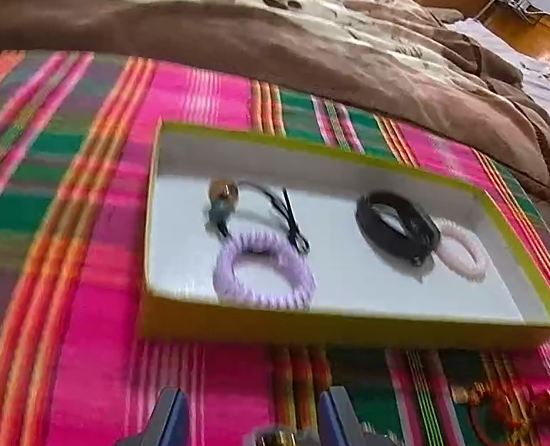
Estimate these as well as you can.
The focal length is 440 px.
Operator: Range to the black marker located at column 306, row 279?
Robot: Black marker not visible
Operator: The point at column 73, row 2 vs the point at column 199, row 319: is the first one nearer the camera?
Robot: No
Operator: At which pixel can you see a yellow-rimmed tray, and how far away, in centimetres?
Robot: column 334, row 319, 19.7 cm
